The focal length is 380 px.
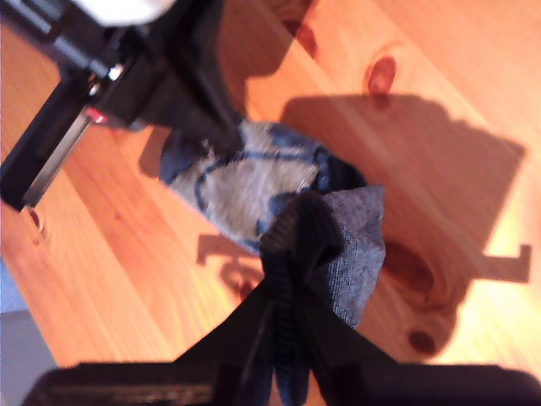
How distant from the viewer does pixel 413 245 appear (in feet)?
0.70

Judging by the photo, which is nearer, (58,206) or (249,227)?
(249,227)

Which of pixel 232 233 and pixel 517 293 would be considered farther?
pixel 232 233

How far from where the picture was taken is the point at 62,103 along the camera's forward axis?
157mm

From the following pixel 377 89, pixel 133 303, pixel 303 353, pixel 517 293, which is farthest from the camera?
pixel 133 303

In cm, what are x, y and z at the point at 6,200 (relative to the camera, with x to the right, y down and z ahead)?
(-10.1, -0.1, 14.5)

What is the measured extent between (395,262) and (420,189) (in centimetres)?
4.3

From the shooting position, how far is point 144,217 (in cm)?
26.6

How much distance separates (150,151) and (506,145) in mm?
217

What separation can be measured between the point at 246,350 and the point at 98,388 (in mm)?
35

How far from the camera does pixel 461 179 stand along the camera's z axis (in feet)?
0.68

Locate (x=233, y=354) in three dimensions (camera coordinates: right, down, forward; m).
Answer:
(-0.009, 0.031, 0.080)

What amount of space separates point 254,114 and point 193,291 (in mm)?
121

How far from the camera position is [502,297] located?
0.654 feet

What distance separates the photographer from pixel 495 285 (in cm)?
20.1

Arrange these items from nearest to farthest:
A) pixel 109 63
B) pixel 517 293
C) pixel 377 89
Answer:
pixel 109 63, pixel 517 293, pixel 377 89

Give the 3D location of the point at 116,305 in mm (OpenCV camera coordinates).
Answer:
(-111, 72, 268)

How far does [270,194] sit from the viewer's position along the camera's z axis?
23.1 centimetres

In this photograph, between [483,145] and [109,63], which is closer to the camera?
[109,63]

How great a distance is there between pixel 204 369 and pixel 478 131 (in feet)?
0.66

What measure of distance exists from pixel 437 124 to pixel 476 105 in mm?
21

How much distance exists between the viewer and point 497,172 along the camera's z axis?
0.665ft

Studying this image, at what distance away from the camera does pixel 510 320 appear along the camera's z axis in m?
0.20
